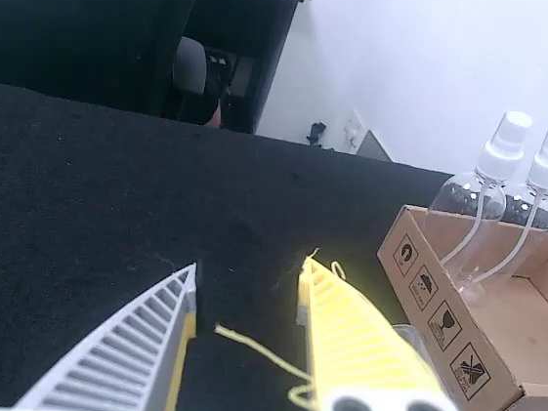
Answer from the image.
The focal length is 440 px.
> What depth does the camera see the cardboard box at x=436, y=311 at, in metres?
It's about 0.339 metres away.
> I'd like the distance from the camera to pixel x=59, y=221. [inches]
It's 13.4 inches away.
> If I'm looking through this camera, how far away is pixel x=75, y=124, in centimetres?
Pixel x=75, y=124 sits about 45.5 centimetres away.
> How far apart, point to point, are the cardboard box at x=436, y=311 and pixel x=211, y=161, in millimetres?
~261 millimetres
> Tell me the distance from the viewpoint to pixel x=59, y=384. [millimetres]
Somewhere near 83 millimetres.
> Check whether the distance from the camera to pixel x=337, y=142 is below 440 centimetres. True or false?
true
